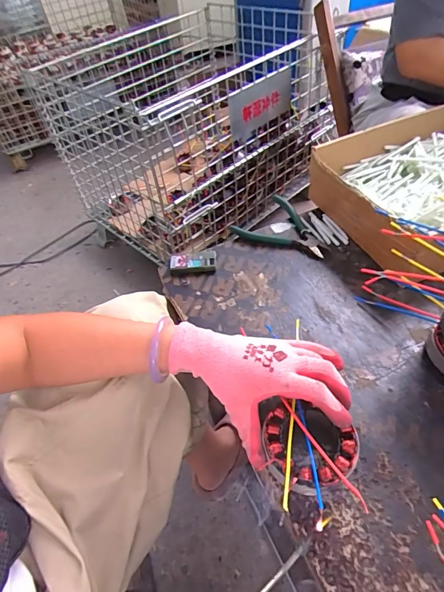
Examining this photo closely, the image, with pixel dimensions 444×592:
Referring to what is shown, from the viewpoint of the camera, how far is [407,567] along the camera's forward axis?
315 mm

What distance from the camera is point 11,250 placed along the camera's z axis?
5.355 feet

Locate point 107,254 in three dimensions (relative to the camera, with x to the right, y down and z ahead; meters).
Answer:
(-0.443, -0.161, 1.480)

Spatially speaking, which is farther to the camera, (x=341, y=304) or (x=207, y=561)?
(x=207, y=561)

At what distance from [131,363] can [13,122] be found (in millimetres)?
1924

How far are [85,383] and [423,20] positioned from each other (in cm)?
89.4

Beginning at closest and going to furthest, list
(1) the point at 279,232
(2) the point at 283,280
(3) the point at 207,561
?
(2) the point at 283,280 < (1) the point at 279,232 < (3) the point at 207,561

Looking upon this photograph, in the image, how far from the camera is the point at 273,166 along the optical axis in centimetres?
125.3

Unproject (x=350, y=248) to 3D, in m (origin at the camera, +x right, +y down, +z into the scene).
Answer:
(0.189, -0.069, 0.562)

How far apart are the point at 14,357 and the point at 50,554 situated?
0.642ft

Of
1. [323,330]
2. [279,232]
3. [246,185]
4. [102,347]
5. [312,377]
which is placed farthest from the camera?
[246,185]

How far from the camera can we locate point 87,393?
1.388 feet

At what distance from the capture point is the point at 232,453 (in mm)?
723

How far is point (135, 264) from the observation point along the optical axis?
1.402 m

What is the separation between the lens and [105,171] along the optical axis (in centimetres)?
129.6

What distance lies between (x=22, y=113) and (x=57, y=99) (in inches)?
31.66

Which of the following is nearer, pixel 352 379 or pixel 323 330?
pixel 352 379

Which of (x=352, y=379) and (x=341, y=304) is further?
(x=341, y=304)

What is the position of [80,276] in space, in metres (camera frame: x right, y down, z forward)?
(-0.537, -0.075, 1.449)

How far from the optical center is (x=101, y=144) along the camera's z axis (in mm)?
1251

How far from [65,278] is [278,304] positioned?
3.847 feet

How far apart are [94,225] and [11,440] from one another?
128.8 centimetres

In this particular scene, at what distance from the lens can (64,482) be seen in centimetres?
41.7
